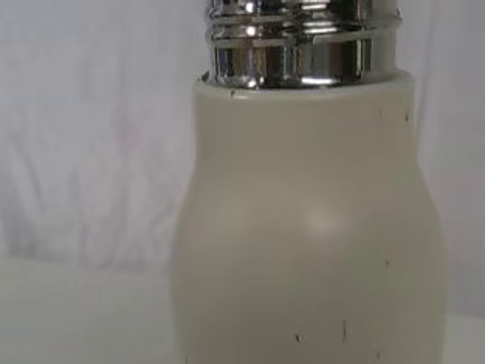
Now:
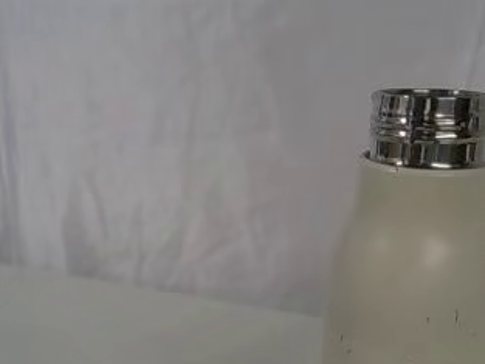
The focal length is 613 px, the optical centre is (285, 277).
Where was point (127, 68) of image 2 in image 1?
[46, 13]
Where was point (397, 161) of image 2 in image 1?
[248, 81]
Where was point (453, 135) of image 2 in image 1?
[331, 27]
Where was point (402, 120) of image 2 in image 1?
[247, 6]
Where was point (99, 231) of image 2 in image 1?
[36, 203]
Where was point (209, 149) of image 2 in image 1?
[146, 103]
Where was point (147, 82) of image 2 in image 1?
[70, 29]
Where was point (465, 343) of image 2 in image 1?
out of view
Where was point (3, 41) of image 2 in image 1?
out of view
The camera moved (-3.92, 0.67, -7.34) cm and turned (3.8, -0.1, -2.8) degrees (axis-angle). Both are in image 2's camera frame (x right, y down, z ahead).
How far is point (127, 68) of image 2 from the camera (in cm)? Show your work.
In image 1: (46, 13)
Lens distortion: small
Without the rotation = (46, 13) rotated by (-3.8, 0.1, 2.8) degrees = (65, 49)
Shift in x = 65 - 127 = -62 px
Pixels from centre = 65 - 285 = -220 px
Depth = (focal length · move right - pixels from centre · move ahead) / shift = (613 · (-3.92) - (-220) · (-7.34)) / (-62) = (-2402.96 - 1614.8) / (-62) = -4017.76 / (-62) = 64.8 cm
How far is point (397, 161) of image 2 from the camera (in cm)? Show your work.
In image 1: (248, 81)
Lens distortion: small
Without the rotation = (248, 81) rotated by (-3.8, 0.1, 2.8) degrees = (258, 123)
Shift in x = 258 - 397 = -139 px
Pixels from centre = 258 - 285 = -27 px
Depth = (focal length · move right - pixels from centre · move ahead) / shift = (613 · (-3.92) - (-27) · (-7.34)) / (-139) = (-2402.96 - 198.18) / (-139) = -2601.14 / (-139) = 18.7 cm
